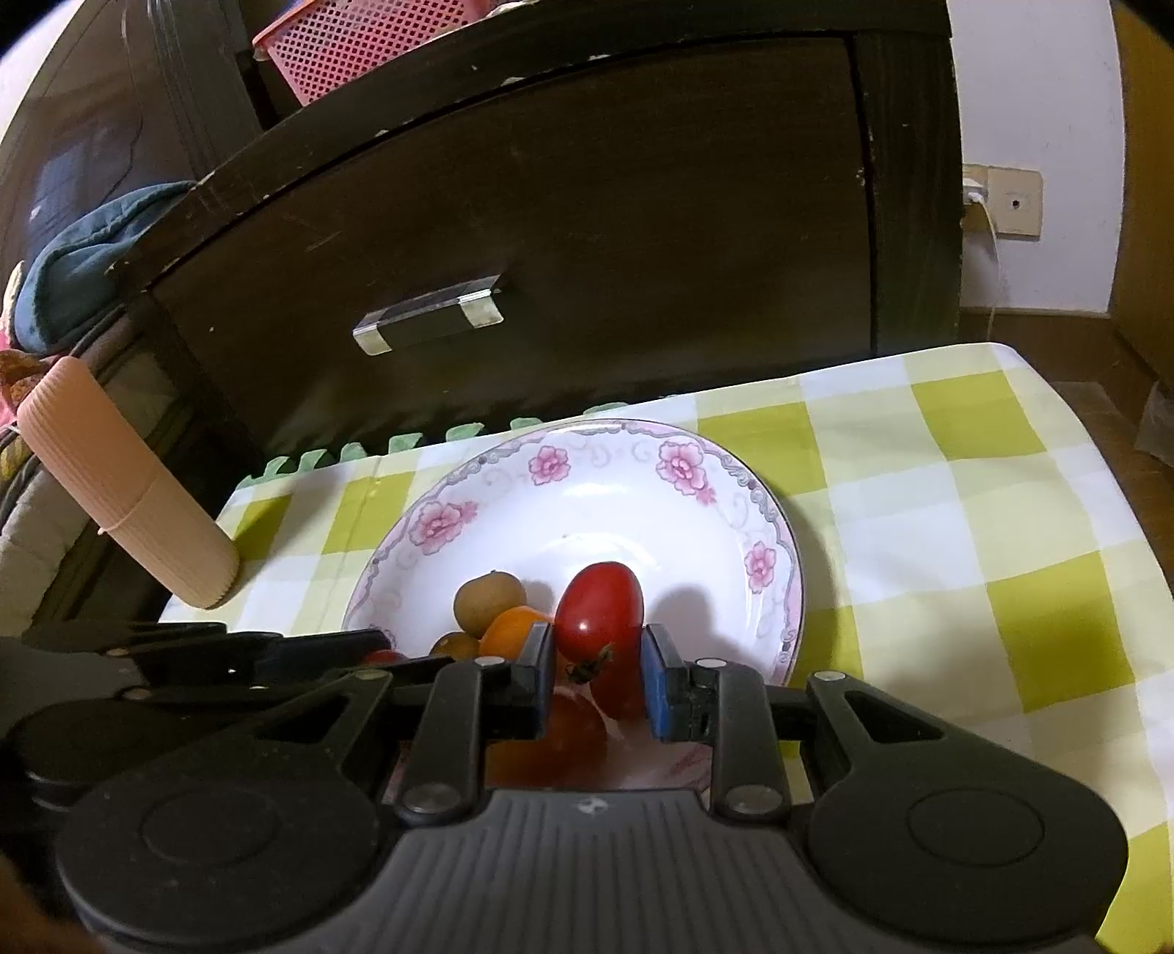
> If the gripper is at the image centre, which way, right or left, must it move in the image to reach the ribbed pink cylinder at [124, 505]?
Left
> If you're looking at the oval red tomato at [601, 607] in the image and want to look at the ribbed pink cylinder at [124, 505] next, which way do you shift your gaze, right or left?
Left
